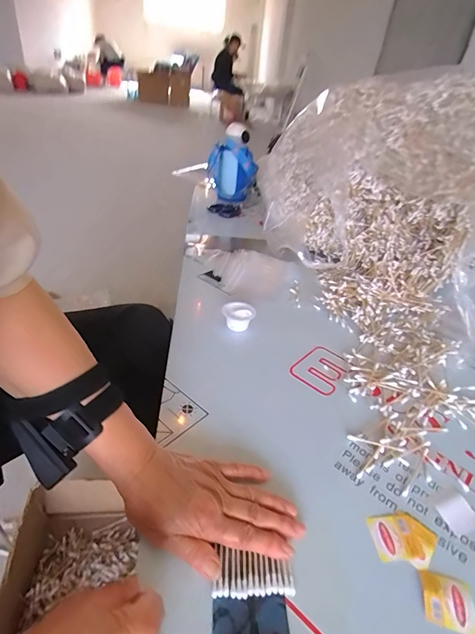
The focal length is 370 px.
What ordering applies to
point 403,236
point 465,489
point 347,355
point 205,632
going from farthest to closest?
point 403,236, point 347,355, point 465,489, point 205,632

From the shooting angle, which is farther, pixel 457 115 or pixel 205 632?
pixel 457 115

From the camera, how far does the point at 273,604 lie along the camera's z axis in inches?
11.74

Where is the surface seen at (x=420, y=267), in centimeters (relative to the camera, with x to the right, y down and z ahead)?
(34.7, -9.3, 69.2)

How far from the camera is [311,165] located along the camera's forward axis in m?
0.782

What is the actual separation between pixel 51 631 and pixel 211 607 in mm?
132

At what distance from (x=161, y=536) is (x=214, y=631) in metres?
0.078

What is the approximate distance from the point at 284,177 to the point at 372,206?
22.2 centimetres

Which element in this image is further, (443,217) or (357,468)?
(443,217)

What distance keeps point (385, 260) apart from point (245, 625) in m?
0.652

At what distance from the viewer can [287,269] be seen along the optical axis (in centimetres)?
76.0

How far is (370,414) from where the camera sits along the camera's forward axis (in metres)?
0.471

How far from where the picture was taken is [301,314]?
25.98 inches

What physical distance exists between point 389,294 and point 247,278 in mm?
276

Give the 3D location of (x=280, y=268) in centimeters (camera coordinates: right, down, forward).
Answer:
(9.0, -10.0, 75.7)

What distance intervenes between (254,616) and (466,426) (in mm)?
352

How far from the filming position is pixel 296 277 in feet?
2.422

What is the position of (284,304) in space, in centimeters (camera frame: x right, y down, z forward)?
(8.8, -2.3, 68.1)

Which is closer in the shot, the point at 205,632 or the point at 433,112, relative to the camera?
the point at 205,632

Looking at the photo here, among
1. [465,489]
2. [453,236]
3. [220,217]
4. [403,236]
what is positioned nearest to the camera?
[465,489]

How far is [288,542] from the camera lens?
32.9cm

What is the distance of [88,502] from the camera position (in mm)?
707

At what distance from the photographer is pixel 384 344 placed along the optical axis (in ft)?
1.920
